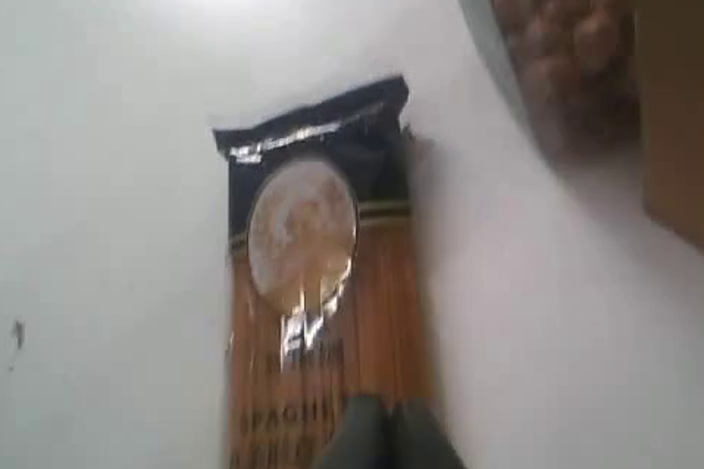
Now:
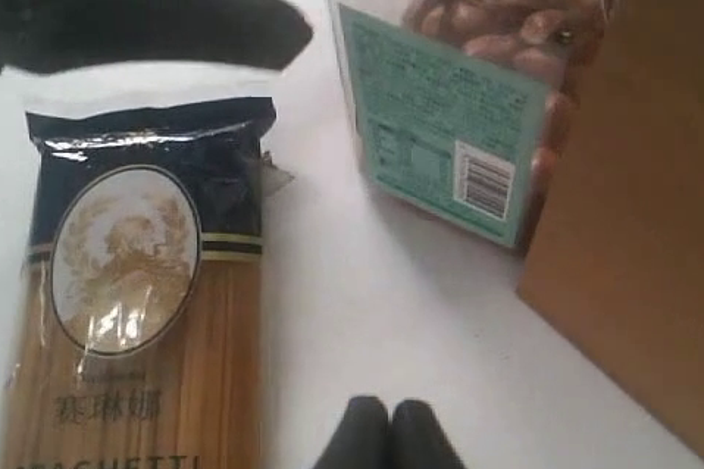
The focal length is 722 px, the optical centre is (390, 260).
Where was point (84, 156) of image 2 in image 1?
[259, 158]
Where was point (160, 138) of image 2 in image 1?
[316, 131]
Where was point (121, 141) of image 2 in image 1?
[286, 140]
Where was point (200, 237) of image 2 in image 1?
[357, 208]
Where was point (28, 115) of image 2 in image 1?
[214, 132]
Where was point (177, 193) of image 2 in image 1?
[334, 174]
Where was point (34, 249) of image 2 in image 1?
[232, 240]
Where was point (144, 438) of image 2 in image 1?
[335, 380]
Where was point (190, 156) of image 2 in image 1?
[341, 141]
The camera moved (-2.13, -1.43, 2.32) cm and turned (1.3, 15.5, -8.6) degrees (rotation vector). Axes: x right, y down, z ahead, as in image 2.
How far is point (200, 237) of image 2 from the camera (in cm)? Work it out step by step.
Match in image 1: (357, 208)
Lens distortion: small
Without the rotation = (357, 208) rotated by (-1.3, -15.5, 8.6) degrees = (162, 203)
Parallax in x = 162 - 200 = -38 px
Pixels from centre = 162 - 390 = -228 px
Depth = (focal length · move right - pixels from centre · move ahead) / parallax = (722 · (-2.13) - (-228) · 2.32) / (-38) = (-1537.86 - (-528.96)) / (-38) = -1008.9 / (-38) = 26.6 cm
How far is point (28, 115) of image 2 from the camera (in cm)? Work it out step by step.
Match in image 1: (214, 132)
Lens distortion: small
Without the rotation = (214, 132) rotated by (-1.3, -15.5, 8.6) degrees = (12, 93)
Parallax in y = 93 - 115 = -22 px
Pixels from centre = 93 - 260 = -167 px
Depth = (focal length · move down - pixels from centre · move ahead) / parallax = (722 · (-1.43) - (-167) · 2.32) / (-22) = (-1032.46 - (-387.44)) / (-22) = -645.02 / (-22) = 29.3 cm
